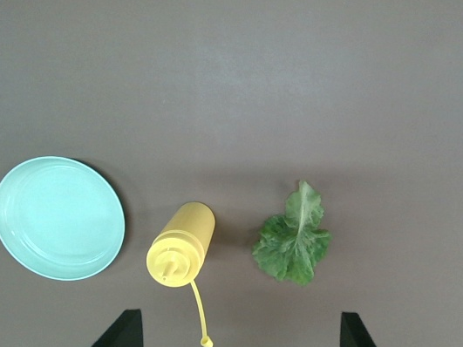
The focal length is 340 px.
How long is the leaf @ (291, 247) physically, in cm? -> My estimate is 15.5 cm.
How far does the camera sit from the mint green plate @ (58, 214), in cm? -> I'd estimate 53.4 cm.
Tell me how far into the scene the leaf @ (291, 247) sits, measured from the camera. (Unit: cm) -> 53.9 cm from the camera.
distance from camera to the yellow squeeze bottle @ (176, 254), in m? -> Depth: 0.377 m.
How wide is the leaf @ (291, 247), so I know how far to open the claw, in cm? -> 10.8 cm
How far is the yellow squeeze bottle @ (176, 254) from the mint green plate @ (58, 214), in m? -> I'd say 0.281 m.
